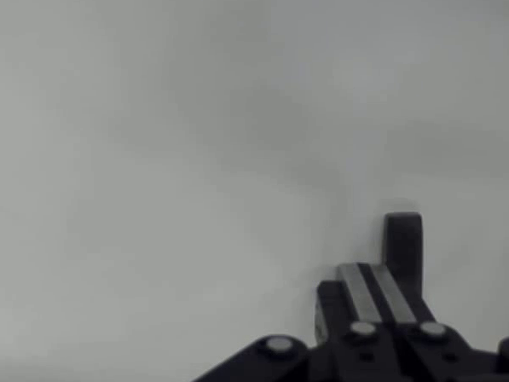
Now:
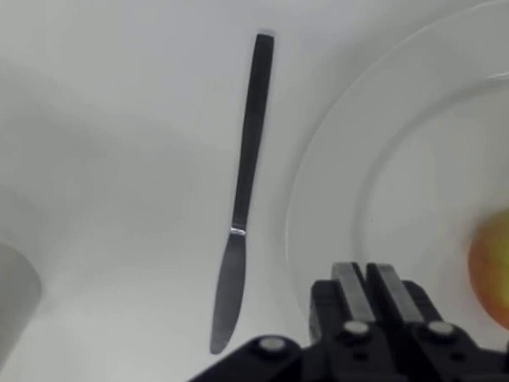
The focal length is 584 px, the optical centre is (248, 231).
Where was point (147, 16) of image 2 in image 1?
[158, 227]
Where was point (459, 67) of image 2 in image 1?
out of view
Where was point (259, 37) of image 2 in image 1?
[382, 223]
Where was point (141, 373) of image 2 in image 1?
out of view
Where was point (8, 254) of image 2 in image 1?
out of view
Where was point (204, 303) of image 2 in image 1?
out of view
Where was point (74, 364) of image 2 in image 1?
out of view
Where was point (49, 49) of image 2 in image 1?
out of view
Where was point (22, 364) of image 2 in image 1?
out of view
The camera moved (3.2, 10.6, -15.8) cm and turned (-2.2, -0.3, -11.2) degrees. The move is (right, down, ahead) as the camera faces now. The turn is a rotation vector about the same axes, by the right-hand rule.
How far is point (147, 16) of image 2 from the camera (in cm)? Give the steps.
In image 1: (158, 227)
Lens distortion: small
Corrected for the turn = (158, 227) rotated by (2.2, 0.3, 11.2) degrees = (166, 188)
Parallax in y = 188 - 16 = 172 px
Pixels from centre = 188 - 231 = -43 px
Depth = (focal length * move down - pixels from centre * move ahead) / parallax = (584 * 10.6 - (-43) * (-15.8)) / 172 = (6190.4 - 679.4) / 172 = 5511 / 172 = 32.0 cm
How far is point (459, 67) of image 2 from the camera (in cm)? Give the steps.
In image 1: out of view, so can't triangulate
Depth by eye ~ 30.1 cm
